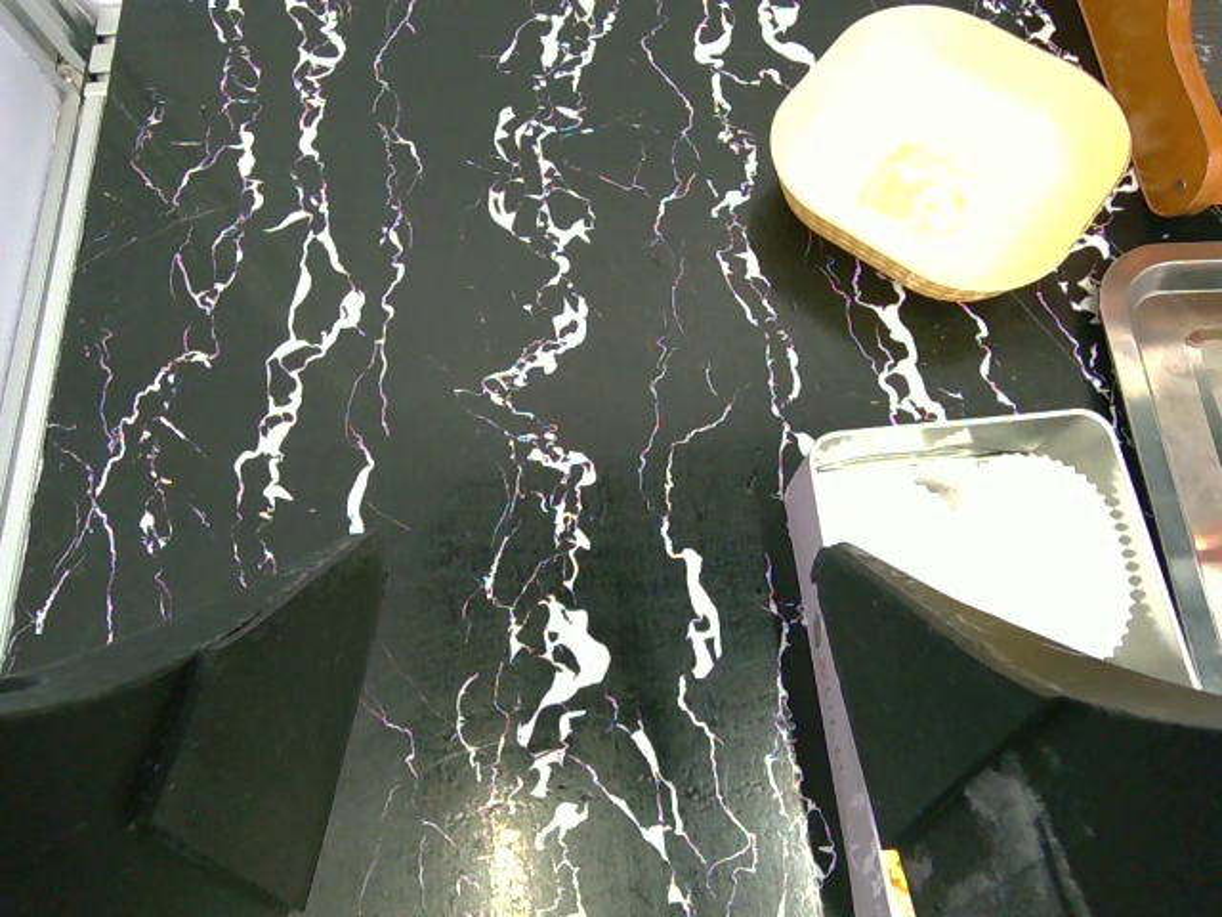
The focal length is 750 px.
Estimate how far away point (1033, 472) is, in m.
0.285
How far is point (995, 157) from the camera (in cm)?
36.5
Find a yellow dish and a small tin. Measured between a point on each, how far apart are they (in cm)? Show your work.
Yellow dish: pixel (946, 144), depth: about 37.2 cm
Small tin: pixel (821, 461), depth: about 29.0 cm
Gap across the image: about 18.2 cm
Depth gap = 37.2 - 29.0 = 8.2 cm
Straight-line distance = sqrt(gap across the image^2 + depth gap^2) = sqrt(18.2^2 + 8.2^2) = 20.0 cm
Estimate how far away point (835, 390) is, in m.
0.334
